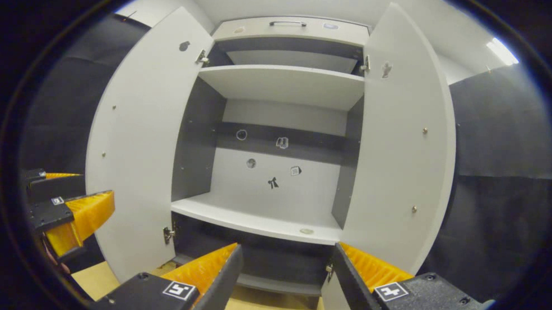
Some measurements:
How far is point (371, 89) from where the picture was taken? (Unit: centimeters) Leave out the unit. 33.3
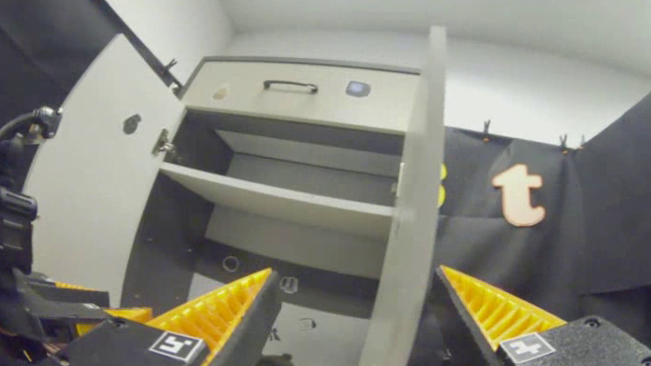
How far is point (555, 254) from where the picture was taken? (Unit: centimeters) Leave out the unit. 73.4
